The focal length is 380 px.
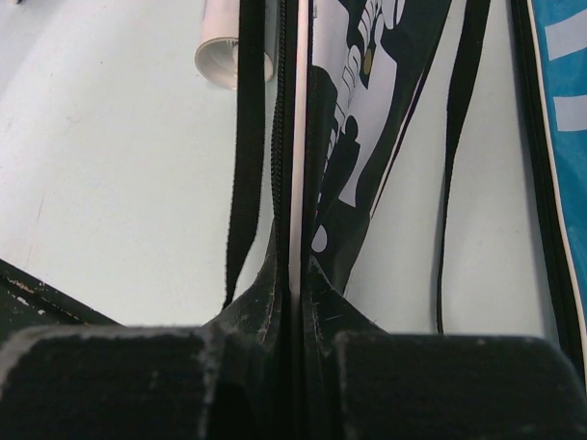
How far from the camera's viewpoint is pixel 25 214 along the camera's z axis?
37.2 cm

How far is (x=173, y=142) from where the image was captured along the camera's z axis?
1.160ft

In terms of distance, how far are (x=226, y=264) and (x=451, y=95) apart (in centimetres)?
22.9

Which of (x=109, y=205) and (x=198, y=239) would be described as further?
(x=109, y=205)

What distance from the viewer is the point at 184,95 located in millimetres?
365

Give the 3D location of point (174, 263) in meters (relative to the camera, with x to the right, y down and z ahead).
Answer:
(-0.101, 0.037, 0.320)

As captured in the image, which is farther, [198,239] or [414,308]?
[198,239]

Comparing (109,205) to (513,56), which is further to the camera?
(109,205)

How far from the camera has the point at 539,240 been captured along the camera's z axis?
261mm

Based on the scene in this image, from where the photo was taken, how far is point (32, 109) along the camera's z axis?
0.408 m

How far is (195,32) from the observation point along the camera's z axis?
0.383 meters

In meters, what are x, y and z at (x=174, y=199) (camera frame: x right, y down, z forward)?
(-0.106, -0.018, 0.337)

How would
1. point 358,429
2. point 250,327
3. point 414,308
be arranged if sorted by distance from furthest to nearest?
point 414,308, point 250,327, point 358,429

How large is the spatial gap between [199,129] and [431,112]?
0.672ft

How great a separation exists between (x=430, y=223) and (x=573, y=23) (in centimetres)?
18.5

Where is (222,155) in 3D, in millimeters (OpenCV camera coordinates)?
(-64, -58, 338)

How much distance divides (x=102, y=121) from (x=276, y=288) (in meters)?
0.353

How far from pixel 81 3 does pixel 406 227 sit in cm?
44.6

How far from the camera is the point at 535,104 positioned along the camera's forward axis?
27.4 centimetres

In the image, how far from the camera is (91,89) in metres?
0.396

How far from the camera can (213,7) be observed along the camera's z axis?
11.89 inches

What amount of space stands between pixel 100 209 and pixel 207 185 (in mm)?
109

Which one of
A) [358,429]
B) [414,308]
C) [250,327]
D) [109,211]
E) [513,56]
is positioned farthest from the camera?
[109,211]
